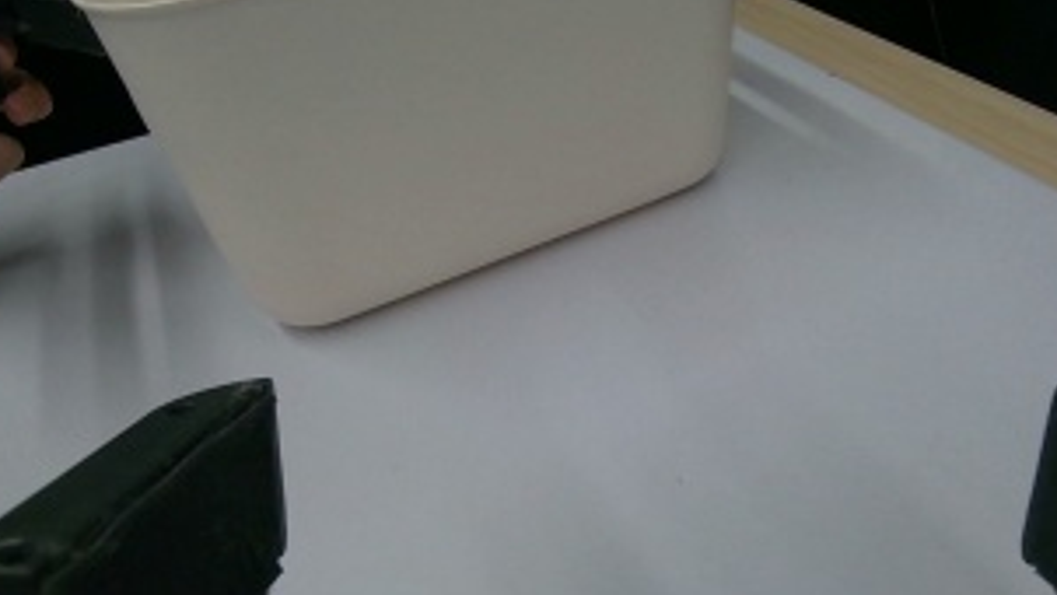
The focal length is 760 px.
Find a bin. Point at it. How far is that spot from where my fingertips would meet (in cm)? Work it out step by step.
Where the fingertips would meet: at (636, 390), depth: about 11.2 cm
Bin: at (414, 103), depth: about 28.3 cm
Forward = object depth - fingertip depth = 28.3 - 11.2 = 17.1 cm
Right of the fingertips: about -6.9 cm
Down from the fingertips: about -9.7 cm
Total distance = sqrt(forward^2 + right^2 + down^2) = sqrt(17.1^2 + (-6.9)^2 + (-9.7)^2) = 20.8 cm
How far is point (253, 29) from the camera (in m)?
0.242
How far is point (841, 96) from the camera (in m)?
0.436
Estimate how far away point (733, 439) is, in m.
0.273
